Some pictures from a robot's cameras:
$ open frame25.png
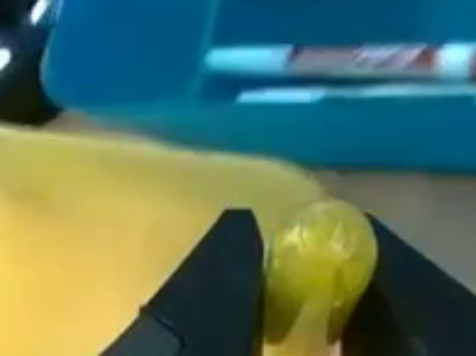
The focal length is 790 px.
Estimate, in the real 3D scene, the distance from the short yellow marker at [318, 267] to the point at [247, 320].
About 0.6 inches.
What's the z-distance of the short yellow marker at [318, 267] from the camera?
About 3.5 inches.
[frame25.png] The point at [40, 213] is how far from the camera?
About 11.5 inches.
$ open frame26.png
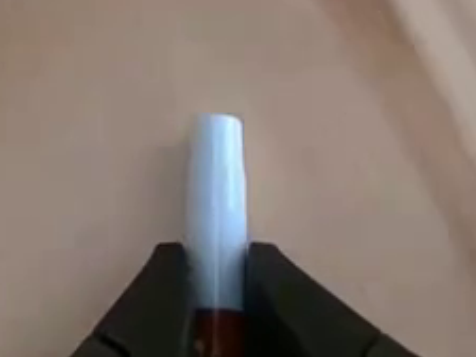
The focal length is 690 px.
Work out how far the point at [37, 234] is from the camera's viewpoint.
About 4.2 inches.
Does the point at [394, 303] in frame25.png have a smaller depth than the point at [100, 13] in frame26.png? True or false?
True.
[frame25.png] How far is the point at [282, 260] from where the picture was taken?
About 3.5 inches.
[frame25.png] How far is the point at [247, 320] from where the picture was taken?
About 2.9 inches.
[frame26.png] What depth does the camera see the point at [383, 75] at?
About 4.8 inches.
